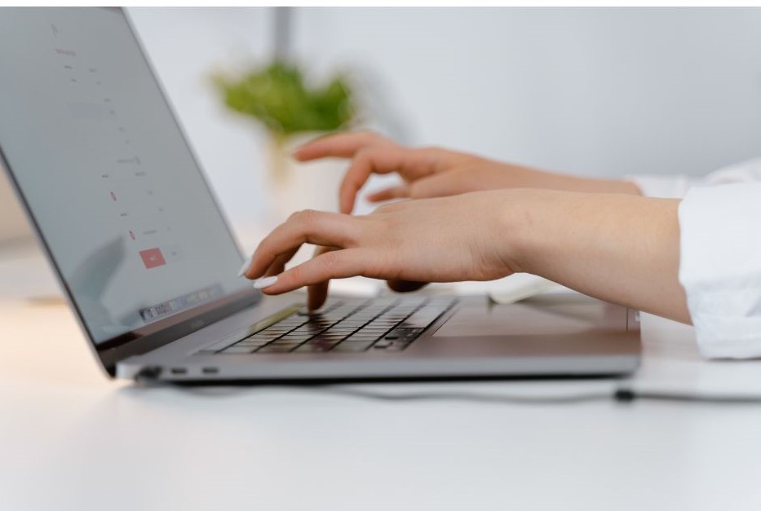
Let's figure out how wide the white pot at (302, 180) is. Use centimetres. 7.1
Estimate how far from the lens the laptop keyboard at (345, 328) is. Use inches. 26.4
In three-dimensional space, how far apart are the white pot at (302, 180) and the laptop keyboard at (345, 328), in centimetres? 68.4
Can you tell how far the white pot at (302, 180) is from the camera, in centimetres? 134.3
